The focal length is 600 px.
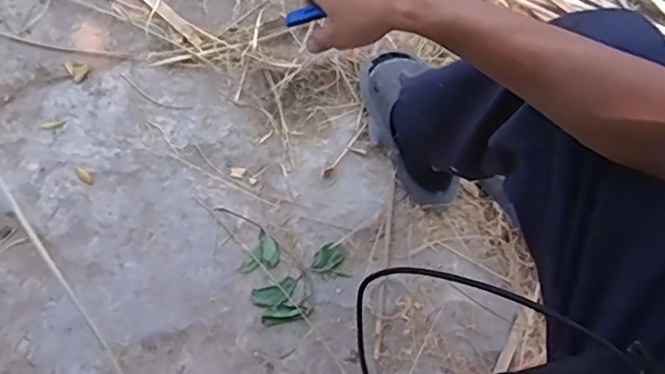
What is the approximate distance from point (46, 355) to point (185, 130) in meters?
0.429

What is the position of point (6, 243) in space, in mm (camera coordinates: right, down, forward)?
(-547, 95, 1012)

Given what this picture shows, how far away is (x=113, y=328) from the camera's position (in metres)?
0.948

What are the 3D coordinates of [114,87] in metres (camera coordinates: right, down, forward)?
(-0.402, -0.183, 1.108)

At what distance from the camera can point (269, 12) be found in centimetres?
114.4

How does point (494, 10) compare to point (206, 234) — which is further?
point (206, 234)

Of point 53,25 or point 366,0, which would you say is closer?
point 366,0

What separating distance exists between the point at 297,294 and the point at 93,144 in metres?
0.452

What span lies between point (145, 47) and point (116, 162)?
0.229 meters

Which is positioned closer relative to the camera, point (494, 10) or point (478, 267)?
point (494, 10)

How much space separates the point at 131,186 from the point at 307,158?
1.016ft

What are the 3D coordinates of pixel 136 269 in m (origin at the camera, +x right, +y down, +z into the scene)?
(-0.322, 0.135, 0.989)

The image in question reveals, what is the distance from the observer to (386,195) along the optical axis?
1049 millimetres

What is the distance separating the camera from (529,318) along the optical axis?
3.072 ft

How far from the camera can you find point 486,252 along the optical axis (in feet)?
3.329

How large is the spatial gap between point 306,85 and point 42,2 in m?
0.522

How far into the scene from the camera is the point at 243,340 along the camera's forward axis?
37.62 inches

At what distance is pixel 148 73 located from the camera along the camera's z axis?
1.123m

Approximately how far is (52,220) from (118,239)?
0.115m

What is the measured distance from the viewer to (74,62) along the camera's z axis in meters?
1.118

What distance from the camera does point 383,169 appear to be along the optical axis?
1.068 m

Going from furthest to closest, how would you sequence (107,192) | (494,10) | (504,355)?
(107,192)
(504,355)
(494,10)

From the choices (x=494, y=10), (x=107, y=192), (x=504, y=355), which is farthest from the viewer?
(x=107, y=192)
